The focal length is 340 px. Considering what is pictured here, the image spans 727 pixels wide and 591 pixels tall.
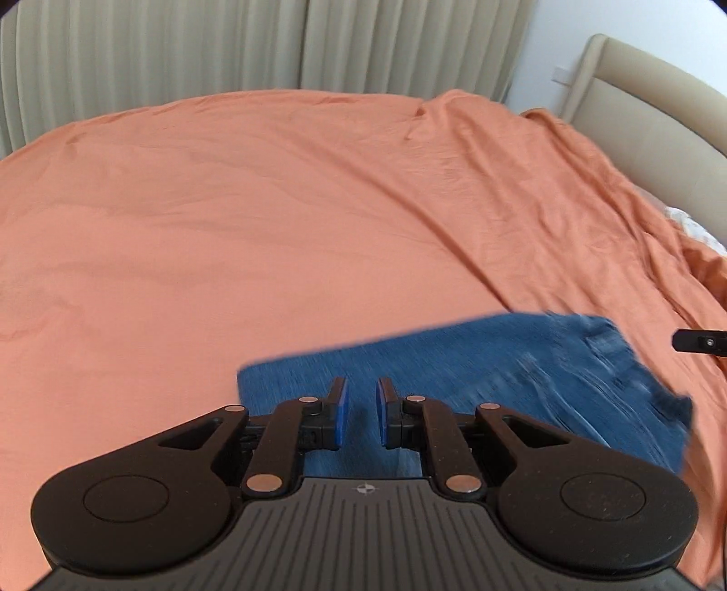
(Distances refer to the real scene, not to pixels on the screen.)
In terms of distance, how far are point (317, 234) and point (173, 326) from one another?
0.524 feet

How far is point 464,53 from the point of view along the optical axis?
4.024ft

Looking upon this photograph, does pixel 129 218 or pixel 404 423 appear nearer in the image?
pixel 404 423

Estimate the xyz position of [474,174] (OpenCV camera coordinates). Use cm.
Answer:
(17.6, -20.7, 48.7)

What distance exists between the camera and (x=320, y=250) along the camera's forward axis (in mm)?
305

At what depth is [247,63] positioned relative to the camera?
3.070ft

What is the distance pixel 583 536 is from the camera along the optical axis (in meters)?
0.039

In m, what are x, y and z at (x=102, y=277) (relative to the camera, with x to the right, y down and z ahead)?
(-0.226, -0.026, 0.233)

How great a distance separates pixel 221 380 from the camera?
20.4 centimetres

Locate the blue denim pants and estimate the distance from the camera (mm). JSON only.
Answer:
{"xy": [477, 364], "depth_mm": 204}

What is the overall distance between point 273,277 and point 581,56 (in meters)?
1.676

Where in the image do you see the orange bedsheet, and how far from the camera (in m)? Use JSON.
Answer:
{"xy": [273, 218], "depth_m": 0.327}

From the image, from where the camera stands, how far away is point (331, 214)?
34.7 cm

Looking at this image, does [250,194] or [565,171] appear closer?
[250,194]

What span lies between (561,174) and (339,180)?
0.469 meters

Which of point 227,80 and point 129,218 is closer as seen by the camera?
point 129,218

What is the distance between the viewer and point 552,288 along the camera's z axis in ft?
1.075

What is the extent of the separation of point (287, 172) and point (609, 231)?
0.533 meters

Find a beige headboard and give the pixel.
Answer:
[645, 123]

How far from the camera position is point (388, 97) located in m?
0.690
